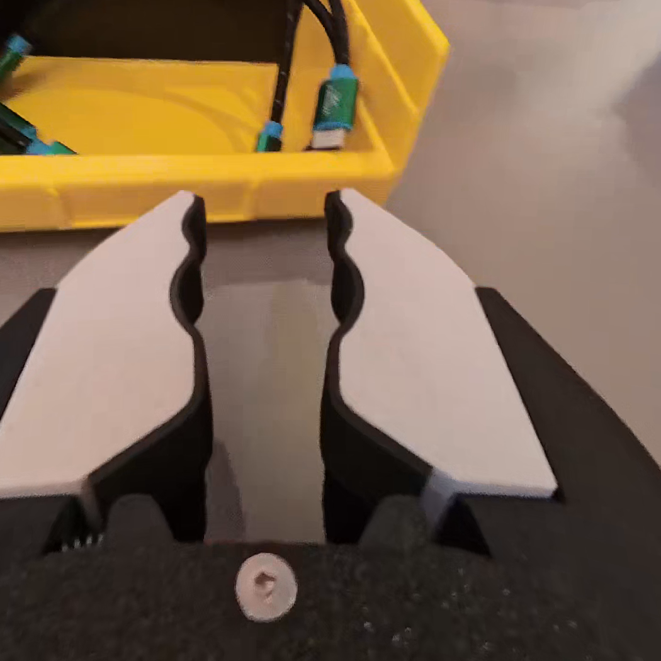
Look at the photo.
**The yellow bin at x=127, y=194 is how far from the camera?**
Maybe 18.0 cm.

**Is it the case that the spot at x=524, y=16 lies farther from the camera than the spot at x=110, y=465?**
Yes

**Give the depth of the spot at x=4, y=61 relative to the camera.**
That's 21.9 cm.

